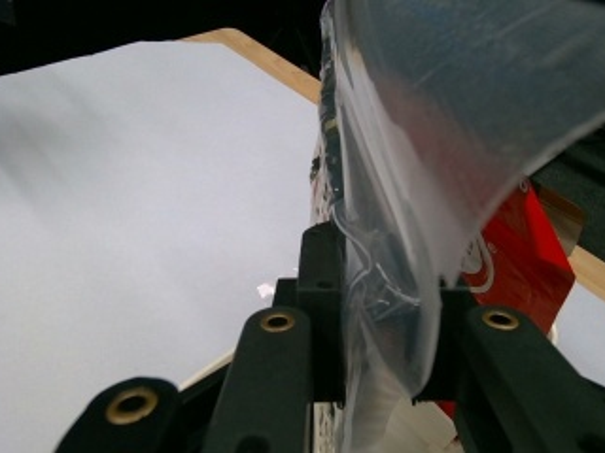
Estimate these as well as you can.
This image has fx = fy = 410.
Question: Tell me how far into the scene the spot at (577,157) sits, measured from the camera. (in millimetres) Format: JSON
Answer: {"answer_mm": 1668}

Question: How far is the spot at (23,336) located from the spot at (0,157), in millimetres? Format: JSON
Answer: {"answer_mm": 237}

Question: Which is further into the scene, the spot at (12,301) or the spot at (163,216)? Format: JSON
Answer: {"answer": "spot at (163,216)"}

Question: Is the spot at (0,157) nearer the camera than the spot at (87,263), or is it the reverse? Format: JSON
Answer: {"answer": "spot at (87,263)"}

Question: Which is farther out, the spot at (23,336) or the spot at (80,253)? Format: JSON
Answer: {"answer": "spot at (80,253)"}

